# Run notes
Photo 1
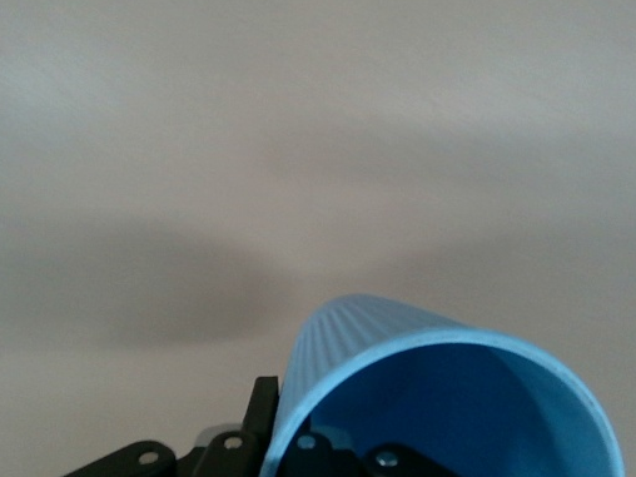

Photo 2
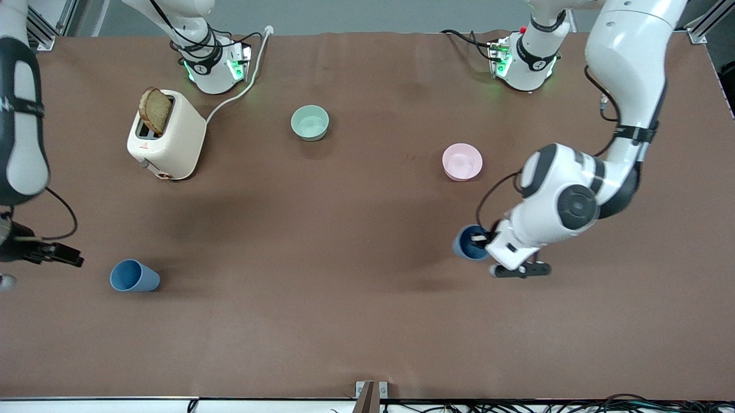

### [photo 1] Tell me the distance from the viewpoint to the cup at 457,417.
19.1 centimetres

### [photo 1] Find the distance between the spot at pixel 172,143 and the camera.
26.1 centimetres

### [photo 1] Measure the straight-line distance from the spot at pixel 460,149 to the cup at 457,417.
15.6 centimetres

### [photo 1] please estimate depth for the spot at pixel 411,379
22.2 centimetres

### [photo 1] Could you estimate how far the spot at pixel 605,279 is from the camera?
31.7 centimetres

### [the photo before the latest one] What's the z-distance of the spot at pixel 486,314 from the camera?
31.1 centimetres

